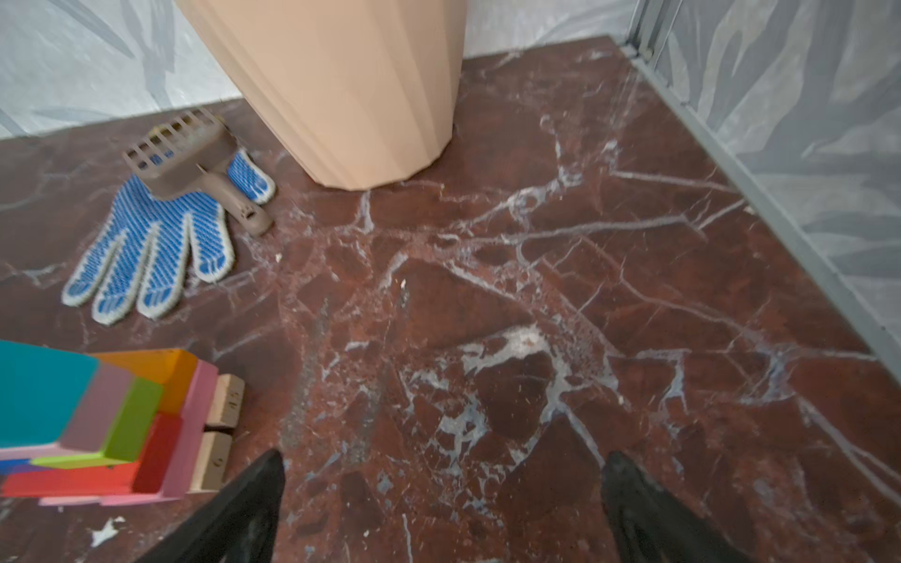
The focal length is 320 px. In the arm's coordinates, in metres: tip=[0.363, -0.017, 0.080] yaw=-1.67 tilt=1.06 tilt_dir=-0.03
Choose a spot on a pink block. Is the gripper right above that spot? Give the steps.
Pink block: at (176, 482)
Spot straight below the gripper: (453, 484)
Error right in the image ≈ -0.128 m
Error up in the image ≈ 0.001 m
Image right, in the arm's axes = (cos(yaw), sin(yaw)) = (cos(-1.67), sin(-1.67)) = (-0.099, -0.995)
Image up, in the arm's axes = (-sin(yaw), cos(yaw)) = (0.995, -0.099)
Move = error right × image right + error up × image up = -0.128 × (-0.099, -0.995) + 0.001 × (0.995, -0.099) = (0.014, 0.127) m
Goal = tip + move = (0.363, -0.017) + (0.014, 0.127) = (0.377, 0.110) m
Length of the move = √(0.014² + 0.127²) = 0.128 m
Lined up (within 0.02 m)? 0.128 ≥ 0.02, so no
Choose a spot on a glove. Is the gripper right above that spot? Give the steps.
Glove: at (136, 256)
Spot straight below the gripper: (453, 484)
Error right in the image ≈ -0.243 m
Error up in the image ≈ 0.147 m
Image right, in the arm's axes = (cos(yaw), sin(yaw)) = (cos(-1.67), sin(-1.67)) = (-0.099, -0.995)
Image up, in the arm's axes = (-sin(yaw), cos(yaw)) = (0.995, -0.099)
Move = error right × image right + error up × image up = -0.243 × (-0.099, -0.995) + 0.147 × (0.995, -0.099) = (0.170, 0.227) m
Goal = tip + move = (0.363, -0.017) + (0.170, 0.227) = (0.533, 0.210) m
Length of the move = √(0.170² + 0.227²) = 0.284 m
Lined up (within 0.02 m)? 0.284 ≥ 0.02, so no
